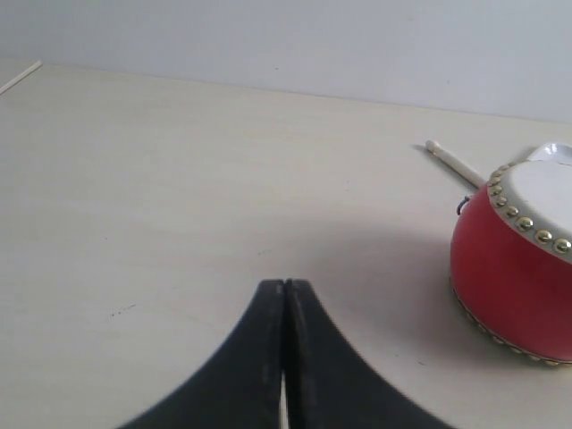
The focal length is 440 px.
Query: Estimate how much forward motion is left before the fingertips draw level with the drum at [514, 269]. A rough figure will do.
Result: Around 15 cm forward.
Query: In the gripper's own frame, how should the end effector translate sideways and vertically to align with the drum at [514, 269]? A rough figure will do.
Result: Shift 15 cm right and 7 cm down.
